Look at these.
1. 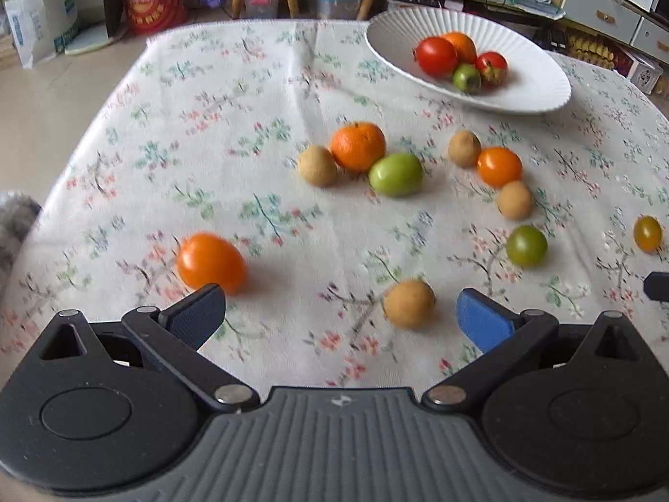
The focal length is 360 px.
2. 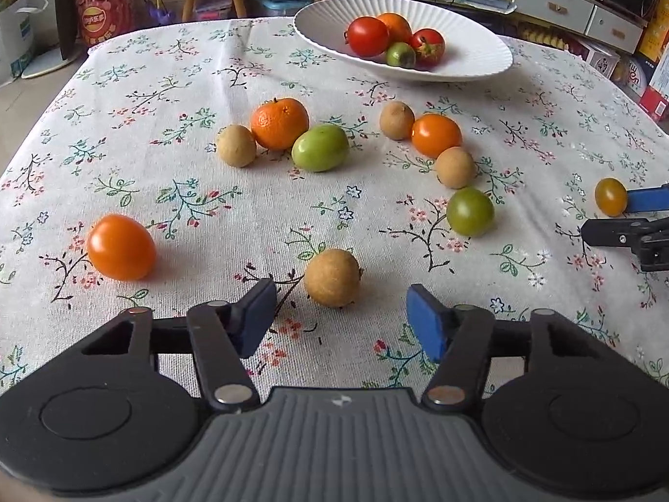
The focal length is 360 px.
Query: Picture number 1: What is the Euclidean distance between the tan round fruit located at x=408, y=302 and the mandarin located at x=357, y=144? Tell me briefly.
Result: I get 10.9 centimeters.
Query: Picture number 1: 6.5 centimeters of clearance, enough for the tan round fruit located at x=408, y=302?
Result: Yes
